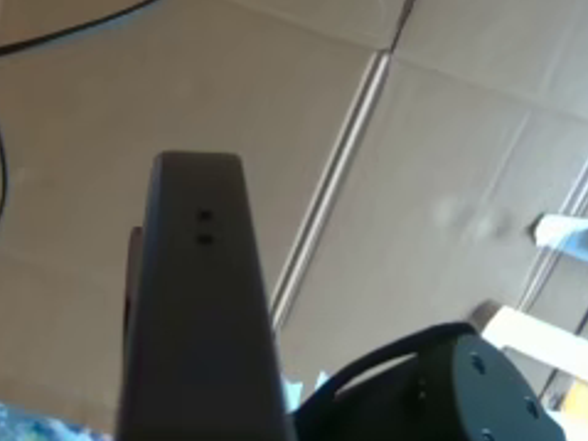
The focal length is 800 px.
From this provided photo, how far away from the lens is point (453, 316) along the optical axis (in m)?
1.112

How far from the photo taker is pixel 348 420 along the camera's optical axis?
233mm

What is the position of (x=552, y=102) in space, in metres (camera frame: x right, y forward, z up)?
(0.298, 1.033, 0.138)

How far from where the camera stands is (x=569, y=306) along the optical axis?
3.727 ft

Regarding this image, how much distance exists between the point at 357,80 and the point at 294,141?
0.334ft

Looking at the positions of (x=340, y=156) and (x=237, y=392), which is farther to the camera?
(x=340, y=156)

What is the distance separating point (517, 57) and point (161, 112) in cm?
42.0

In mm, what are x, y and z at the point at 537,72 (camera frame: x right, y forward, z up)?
(276, 1017, 170)

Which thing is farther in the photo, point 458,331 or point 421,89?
point 421,89

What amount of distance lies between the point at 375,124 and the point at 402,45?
0.310 feet

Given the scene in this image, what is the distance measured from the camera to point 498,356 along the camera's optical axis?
0.258 meters

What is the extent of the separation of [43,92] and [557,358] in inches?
30.23

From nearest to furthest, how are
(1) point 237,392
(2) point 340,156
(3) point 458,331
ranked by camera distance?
(1) point 237,392
(3) point 458,331
(2) point 340,156

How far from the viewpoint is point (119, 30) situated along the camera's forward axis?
920mm

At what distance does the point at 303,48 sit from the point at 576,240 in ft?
1.423

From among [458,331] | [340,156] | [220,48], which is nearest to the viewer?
[458,331]

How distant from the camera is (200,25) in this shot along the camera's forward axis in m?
0.933

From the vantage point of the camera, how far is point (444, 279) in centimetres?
109.1

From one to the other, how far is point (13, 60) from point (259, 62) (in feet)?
0.946

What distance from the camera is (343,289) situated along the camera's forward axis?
1.073 m

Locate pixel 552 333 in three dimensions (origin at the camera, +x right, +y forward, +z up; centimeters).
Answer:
(33.7, 114.2, -15.4)

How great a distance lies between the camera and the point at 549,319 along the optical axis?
1137 mm

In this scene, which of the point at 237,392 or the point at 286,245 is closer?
the point at 237,392
